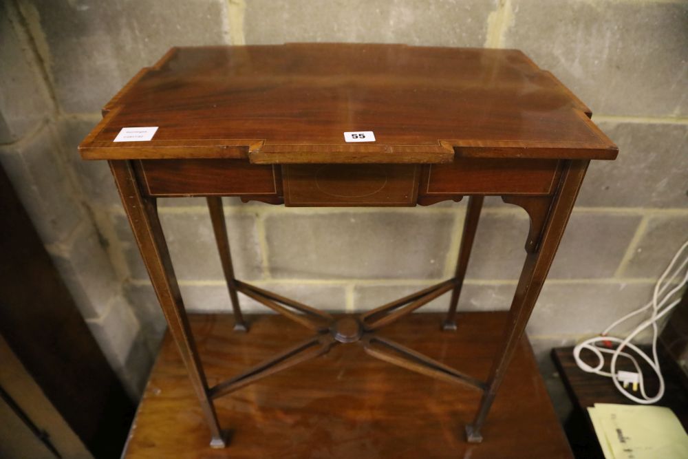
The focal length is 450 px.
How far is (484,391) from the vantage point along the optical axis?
939 millimetres

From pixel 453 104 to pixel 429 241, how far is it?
0.56m

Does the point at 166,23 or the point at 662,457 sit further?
the point at 662,457

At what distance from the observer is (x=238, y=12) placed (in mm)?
913

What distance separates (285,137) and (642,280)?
1190 mm

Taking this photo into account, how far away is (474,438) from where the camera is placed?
102 cm

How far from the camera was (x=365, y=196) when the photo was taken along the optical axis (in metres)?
0.64

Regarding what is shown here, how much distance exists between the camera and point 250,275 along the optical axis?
1.26m

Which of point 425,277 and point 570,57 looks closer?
point 570,57

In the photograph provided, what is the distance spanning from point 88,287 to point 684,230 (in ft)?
5.09

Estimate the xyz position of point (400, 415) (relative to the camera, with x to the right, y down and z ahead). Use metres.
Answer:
(0.14, 0.45, 1.07)

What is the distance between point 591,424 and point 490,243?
1.79ft

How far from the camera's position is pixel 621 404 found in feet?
4.02

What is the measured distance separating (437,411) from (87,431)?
88cm

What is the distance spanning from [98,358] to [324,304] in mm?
633

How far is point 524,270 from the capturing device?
76cm

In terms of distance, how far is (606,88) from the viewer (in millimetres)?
981

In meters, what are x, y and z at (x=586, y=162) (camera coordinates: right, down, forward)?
(0.33, -0.09, 0.62)

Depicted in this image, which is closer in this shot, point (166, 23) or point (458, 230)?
point (166, 23)

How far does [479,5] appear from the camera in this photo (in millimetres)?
905

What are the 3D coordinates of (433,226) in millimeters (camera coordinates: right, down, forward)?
(235, -9, 1167)
